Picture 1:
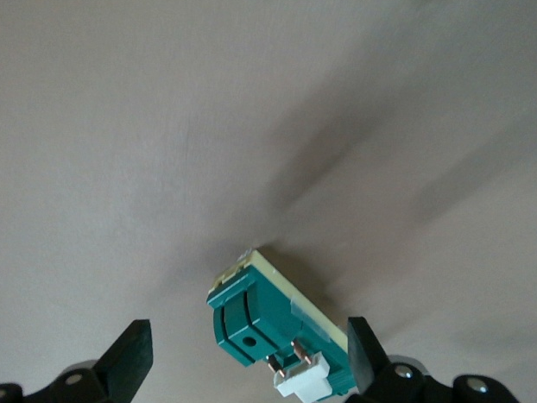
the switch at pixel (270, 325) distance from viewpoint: 19.7 centimeters
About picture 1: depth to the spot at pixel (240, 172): 20.6 centimeters
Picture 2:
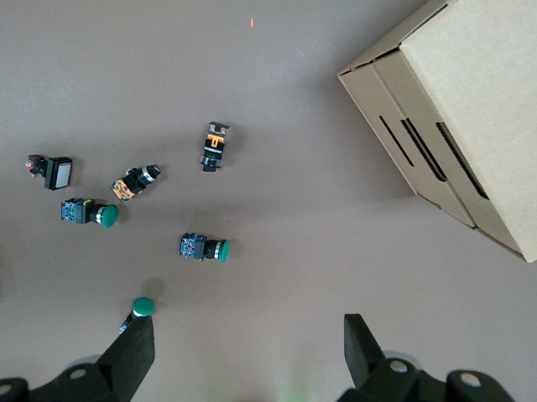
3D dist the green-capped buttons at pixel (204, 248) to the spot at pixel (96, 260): 20.6 centimeters
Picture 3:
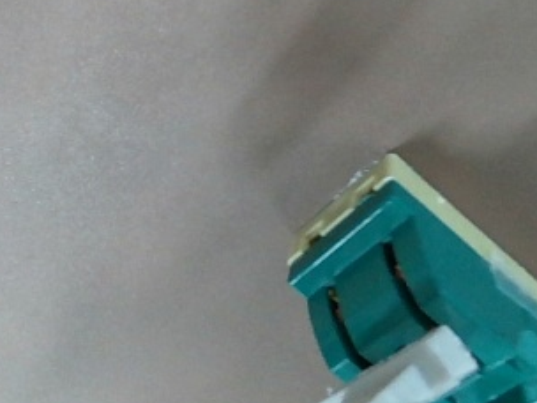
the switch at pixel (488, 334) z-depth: 17.3 centimeters
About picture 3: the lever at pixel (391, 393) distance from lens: 15.6 centimeters
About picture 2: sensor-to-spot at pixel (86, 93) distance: 49.9 centimeters
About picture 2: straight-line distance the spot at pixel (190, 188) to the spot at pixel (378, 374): 48.0 centimeters
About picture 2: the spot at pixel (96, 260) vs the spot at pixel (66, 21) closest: the spot at pixel (66, 21)
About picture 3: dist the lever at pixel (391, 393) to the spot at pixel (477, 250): 5.9 centimeters
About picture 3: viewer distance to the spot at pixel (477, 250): 19.6 centimeters
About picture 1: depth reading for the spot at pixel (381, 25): 16.2 centimeters
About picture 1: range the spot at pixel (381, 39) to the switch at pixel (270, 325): 16.7 centimeters
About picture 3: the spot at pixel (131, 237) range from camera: 23.0 centimeters
